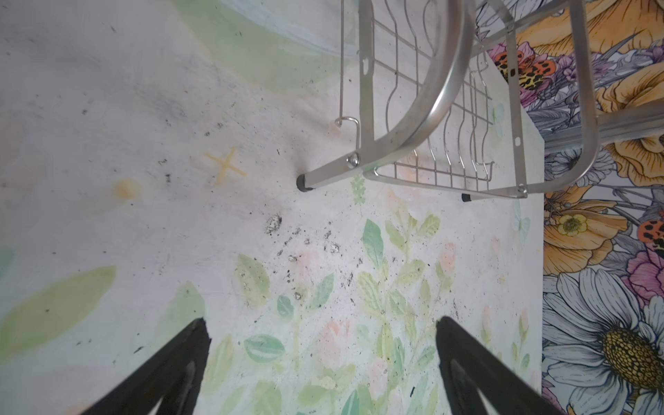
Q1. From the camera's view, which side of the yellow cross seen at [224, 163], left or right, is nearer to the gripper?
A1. right

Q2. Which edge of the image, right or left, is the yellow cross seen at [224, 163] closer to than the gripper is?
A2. left

